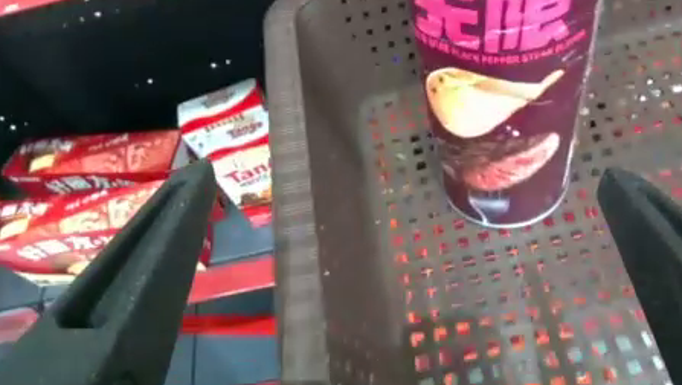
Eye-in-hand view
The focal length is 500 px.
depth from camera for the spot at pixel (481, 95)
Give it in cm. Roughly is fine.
19 cm
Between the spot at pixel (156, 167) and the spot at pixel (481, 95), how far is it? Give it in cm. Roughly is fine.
48 cm
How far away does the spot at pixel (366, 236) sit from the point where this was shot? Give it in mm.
266 mm
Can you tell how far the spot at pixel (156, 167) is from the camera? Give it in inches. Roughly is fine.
23 in
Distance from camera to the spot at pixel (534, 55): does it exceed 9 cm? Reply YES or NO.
YES
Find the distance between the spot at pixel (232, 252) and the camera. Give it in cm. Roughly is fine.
66 cm
